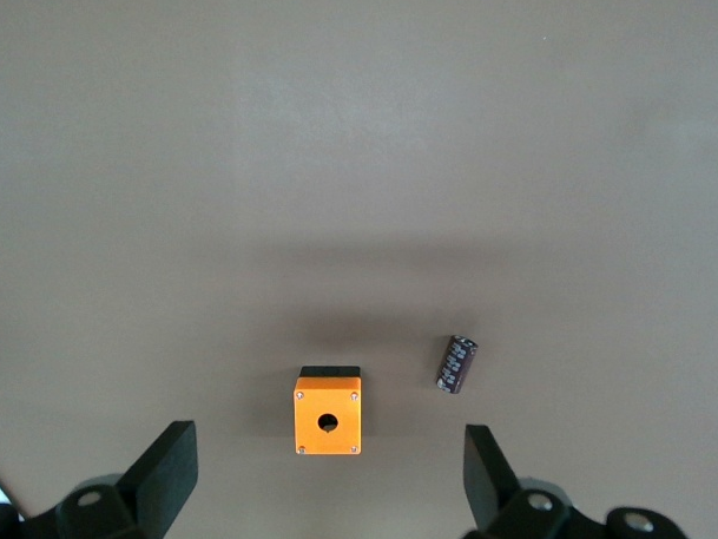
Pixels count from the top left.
| camera range to the small black component @ (458, 365) (millimetres) | 521 |
| d_depth(point (611, 503), point (535, 153)) (millimetres) | 94 |
| distance from camera to point (475, 406) (millimetres) | 559 |
| lens-to-point (606, 326) distance (millimetres) | 536 |
| Euclidean the small black component @ (458, 365)–point (136, 477) (millimetres) | 442 |
